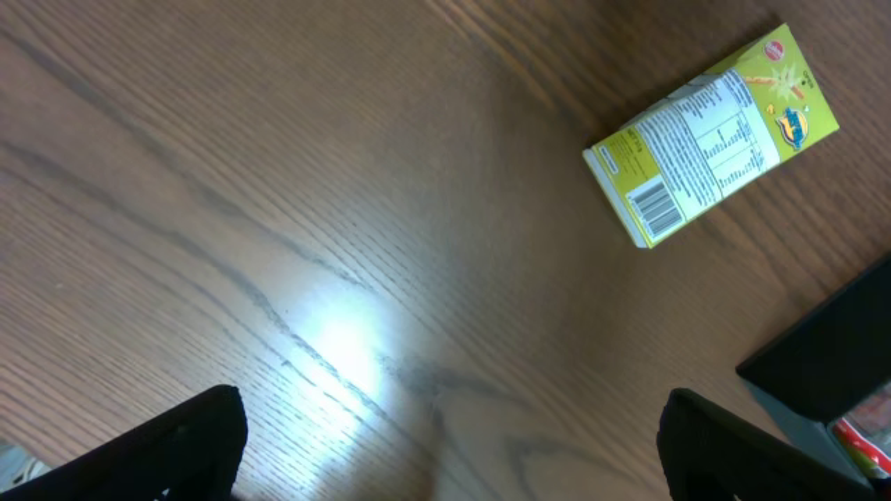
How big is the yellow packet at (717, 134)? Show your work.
True span ≈ 15.0 cm
Endpoints: (611, 202), (812, 74)
Apparent span = sqrt((812 - 611)^2 + (202 - 74)^2) = 238 px
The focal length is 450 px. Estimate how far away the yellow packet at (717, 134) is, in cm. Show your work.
Distance from the camera = focal length * true span / apparent span = 450 * 15.0 / 238 = 28.4 cm
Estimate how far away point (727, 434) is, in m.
0.073
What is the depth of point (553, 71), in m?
0.314
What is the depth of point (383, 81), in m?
0.314
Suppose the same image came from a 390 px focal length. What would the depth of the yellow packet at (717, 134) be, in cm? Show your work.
Distance from the camera = focal length * true span / apparent span = 390 * 15.0 / 238 = 24.6 cm
